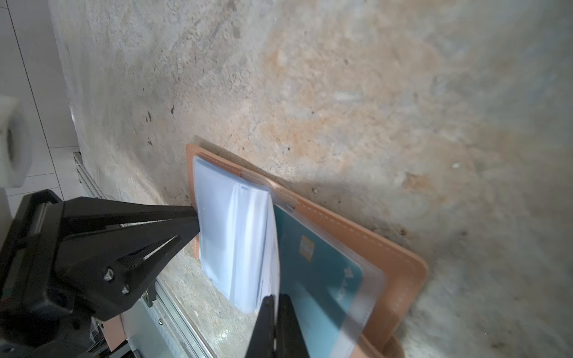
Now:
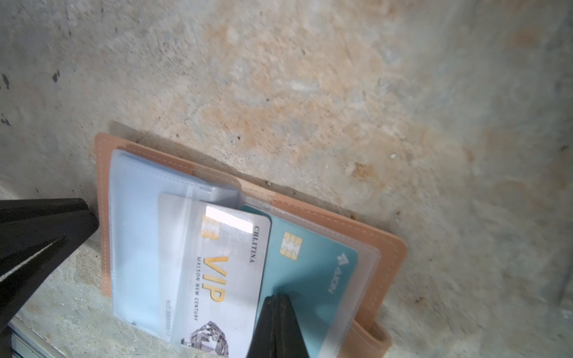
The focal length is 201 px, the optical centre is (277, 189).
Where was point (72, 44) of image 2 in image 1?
[180, 85]
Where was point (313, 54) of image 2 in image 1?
[356, 62]
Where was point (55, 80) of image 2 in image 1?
[172, 112]
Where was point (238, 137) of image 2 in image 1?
[288, 148]
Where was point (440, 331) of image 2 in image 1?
out of view
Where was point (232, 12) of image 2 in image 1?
[281, 38]
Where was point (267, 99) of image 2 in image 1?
[312, 112]
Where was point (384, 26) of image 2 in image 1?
[441, 13]
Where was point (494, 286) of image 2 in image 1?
out of view
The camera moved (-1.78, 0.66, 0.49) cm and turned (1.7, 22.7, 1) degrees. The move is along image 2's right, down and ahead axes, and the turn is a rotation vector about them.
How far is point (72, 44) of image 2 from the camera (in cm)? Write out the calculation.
Same point in image 1: (180, 85)
Lens distortion: small, but non-square pixels can throw off triangulation
Estimated depth ≈ 11.3 cm
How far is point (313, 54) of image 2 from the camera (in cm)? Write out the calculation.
Same point in image 1: (356, 62)
Lens distortion: small, but non-square pixels can throw off triangulation
Estimated depth ≈ 8.3 cm
